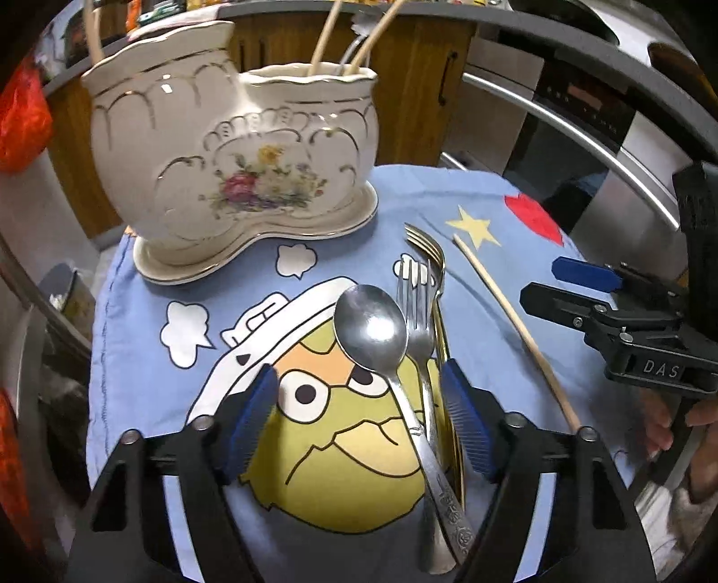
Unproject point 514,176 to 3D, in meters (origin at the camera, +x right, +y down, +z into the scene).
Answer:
(0.319, -0.248, 0.466)

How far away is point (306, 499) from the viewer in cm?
10.1

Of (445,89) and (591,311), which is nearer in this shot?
(591,311)

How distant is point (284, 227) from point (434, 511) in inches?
7.30

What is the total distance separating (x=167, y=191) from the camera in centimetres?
9.9

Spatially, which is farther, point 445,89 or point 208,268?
point 445,89

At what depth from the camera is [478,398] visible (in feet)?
0.28

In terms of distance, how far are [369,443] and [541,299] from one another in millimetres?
119

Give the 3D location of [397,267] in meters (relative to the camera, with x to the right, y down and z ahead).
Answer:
(0.026, -0.020, 0.190)

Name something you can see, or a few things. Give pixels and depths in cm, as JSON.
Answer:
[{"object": "steel spoon", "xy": [372, 334], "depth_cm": 14.9}, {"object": "blue cartoon cloth", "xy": [143, 287], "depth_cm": 15.2}, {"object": "gold fork", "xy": [426, 244], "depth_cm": 19.5}, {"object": "steel fork", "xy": [419, 314], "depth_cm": 16.9}, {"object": "ceramic holder", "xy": [234, 157], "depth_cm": 11.3}]

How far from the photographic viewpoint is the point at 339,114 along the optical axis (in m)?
0.12

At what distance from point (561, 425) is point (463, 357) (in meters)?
0.09

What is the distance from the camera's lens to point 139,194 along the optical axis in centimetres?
9.3

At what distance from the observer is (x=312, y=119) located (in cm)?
11.4

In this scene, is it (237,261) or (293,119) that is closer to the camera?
(293,119)

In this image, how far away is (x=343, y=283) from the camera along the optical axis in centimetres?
17.8

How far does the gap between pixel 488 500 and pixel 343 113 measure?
21.4cm

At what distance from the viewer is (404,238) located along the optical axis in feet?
0.69
